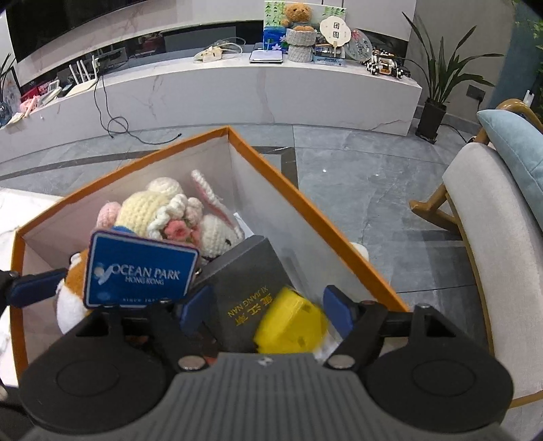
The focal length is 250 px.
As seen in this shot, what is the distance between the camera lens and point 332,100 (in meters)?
1.045

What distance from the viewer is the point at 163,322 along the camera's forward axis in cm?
7.9

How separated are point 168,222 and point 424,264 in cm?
81.1

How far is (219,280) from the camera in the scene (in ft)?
0.559

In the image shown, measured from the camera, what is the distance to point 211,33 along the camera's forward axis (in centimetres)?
102.3

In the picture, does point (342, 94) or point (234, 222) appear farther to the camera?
point (342, 94)

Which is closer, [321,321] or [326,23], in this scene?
[321,321]

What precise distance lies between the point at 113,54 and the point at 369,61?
136.9cm

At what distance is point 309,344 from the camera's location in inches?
7.21

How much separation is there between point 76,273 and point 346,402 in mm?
132

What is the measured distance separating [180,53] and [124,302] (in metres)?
1.480

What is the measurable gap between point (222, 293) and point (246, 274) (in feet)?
0.075

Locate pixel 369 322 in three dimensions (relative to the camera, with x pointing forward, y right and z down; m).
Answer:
(0.080, 0.036, 0.033)

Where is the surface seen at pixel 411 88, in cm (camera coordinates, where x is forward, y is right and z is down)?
(93.2, 69.1, -67.5)

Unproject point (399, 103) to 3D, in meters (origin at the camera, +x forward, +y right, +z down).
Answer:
(1.013, 0.648, -0.615)

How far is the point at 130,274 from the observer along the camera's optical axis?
0.108 m

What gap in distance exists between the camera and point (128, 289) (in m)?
0.108

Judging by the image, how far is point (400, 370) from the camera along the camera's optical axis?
49mm

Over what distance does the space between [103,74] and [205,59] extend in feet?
2.155

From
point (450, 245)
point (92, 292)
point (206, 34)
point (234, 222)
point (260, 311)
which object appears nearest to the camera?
point (92, 292)

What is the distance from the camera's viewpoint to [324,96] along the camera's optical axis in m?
1.033

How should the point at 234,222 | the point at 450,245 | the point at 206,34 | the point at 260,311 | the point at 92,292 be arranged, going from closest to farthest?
the point at 92,292 < the point at 260,311 < the point at 234,222 < the point at 450,245 < the point at 206,34

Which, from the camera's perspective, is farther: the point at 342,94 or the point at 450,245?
the point at 342,94
